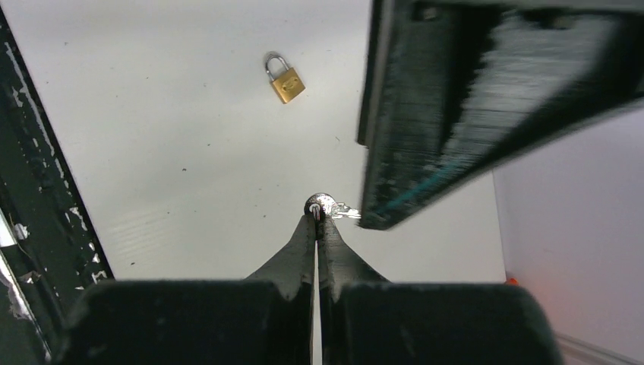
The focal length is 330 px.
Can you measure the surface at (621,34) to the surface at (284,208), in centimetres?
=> approximately 37.3 cm
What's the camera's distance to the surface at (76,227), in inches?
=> approximately 11.8 in
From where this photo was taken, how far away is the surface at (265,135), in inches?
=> approximately 15.9 in
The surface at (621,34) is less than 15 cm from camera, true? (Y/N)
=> Y
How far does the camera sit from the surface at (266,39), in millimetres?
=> approximately 399 mm
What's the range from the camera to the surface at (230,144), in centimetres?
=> approximately 38.0 cm
